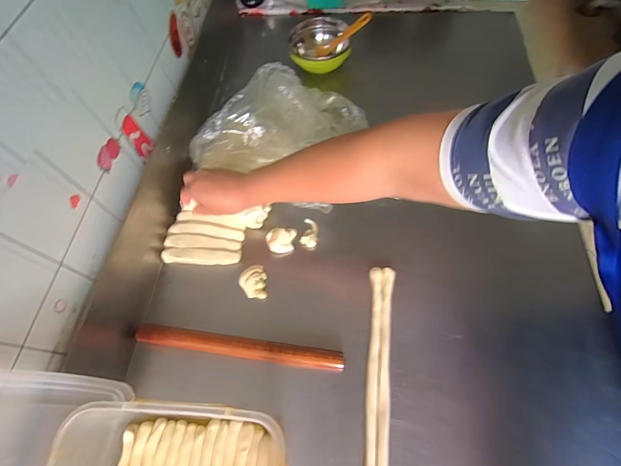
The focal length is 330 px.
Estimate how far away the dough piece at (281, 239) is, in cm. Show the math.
Edges: (265, 236), (296, 236)
Real size ≈ 5.2 cm
Apparent size = 296 − 265 = 31 px
Distance from the camera = focal length × real size ÷ apparent size = 330 × 5.2 ÷ 31 = 55.4 cm
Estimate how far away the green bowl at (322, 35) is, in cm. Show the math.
Edges: (289, 45), (350, 45)
Real size ≈ 13.8 cm
Apparent size = 350 − 289 = 61 px
Distance from the camera = focal length × real size ÷ apparent size = 330 × 13.8 ÷ 61 = 74.7 cm
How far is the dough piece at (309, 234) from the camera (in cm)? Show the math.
Edges: (313, 220), (306, 248)
Real size ≈ 5.0 cm
Apparent size = √((313 − 306)² + (248 − 220)²) = 29 px
Distance from the camera = focal length × real size ÷ apparent size = 330 × 5.0 ÷ 29 = 56.9 cm
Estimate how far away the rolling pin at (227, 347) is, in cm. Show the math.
Edges: (134, 332), (344, 363)
Real size ≈ 30.8 cm
Apparent size = √((344 − 134)² + (363 − 332)²) = 212 px
Distance from the camera = focal length × real size ÷ apparent size = 330 × 30.8 ÷ 212 = 47.9 cm
